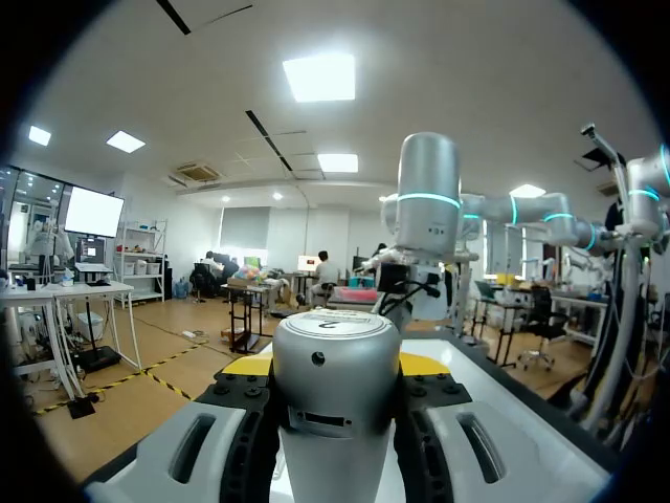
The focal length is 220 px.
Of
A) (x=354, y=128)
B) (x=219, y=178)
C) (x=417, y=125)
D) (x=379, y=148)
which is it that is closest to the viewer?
(x=417, y=125)

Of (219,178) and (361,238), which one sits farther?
(361,238)

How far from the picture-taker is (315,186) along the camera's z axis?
4.123 m

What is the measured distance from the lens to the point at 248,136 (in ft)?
7.998

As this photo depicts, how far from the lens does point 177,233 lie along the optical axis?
420.5cm

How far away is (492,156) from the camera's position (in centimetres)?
238.6

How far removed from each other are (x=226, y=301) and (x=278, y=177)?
9.793 feet

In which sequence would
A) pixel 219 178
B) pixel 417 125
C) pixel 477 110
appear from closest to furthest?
1. pixel 477 110
2. pixel 417 125
3. pixel 219 178

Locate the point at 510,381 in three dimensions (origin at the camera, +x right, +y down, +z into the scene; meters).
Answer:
(0.403, 0.290, 0.347)

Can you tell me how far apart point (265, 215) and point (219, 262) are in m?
1.672

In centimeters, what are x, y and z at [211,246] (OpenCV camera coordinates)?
(-329.4, -32.5, 502.4)

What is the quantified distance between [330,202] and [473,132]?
11.751 feet

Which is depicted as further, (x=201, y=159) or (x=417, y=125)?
(x=201, y=159)

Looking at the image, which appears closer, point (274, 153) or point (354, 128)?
point (354, 128)

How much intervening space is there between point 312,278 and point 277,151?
2.833 metres

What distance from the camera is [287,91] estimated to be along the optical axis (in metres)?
1.650

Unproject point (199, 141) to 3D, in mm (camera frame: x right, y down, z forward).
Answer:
(-1971, -1646, 2323)

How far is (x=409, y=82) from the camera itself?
1452 mm

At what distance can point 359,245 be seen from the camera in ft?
16.370

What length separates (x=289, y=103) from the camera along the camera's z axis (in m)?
1.844

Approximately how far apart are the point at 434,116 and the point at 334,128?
1.202 meters

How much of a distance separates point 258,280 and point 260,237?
3005 millimetres

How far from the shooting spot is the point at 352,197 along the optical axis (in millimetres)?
4681
